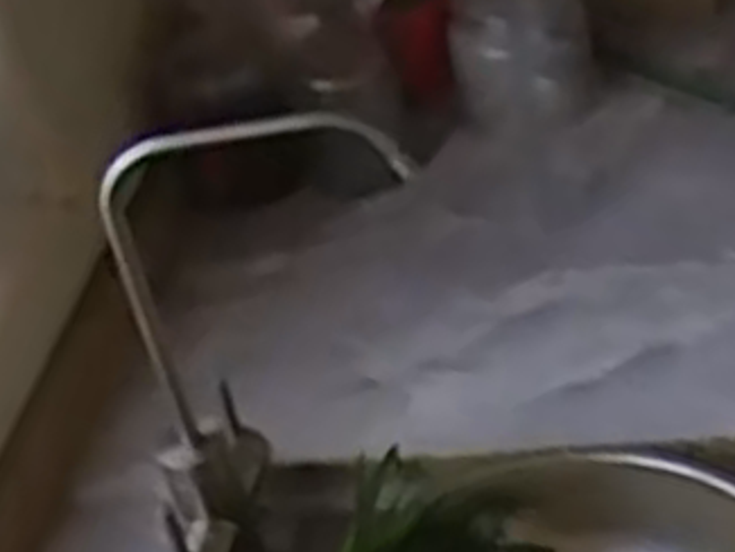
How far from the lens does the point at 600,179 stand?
102.8 cm

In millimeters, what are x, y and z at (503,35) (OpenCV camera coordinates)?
(103, -185, 1075)

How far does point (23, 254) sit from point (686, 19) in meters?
0.593

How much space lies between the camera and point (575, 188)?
3.370 feet

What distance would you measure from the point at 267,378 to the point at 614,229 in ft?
0.854

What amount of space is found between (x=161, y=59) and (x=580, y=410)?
0.452 meters

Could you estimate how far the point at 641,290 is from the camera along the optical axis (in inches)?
36.17

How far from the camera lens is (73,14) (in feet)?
3.243

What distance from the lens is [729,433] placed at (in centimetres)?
80.5

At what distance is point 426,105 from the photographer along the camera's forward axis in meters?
1.105

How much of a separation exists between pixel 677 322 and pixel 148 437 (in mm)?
335

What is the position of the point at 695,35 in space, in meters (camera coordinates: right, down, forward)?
(0.277, -0.206, 1.171)

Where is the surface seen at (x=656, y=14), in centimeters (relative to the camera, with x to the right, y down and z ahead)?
(24.8, -22.7, 119.4)

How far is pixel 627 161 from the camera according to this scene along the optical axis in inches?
41.08

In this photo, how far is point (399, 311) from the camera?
956 mm

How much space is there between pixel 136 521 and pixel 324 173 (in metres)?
0.302

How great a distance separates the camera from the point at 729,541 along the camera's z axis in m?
0.770

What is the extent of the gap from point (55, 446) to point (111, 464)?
34 millimetres
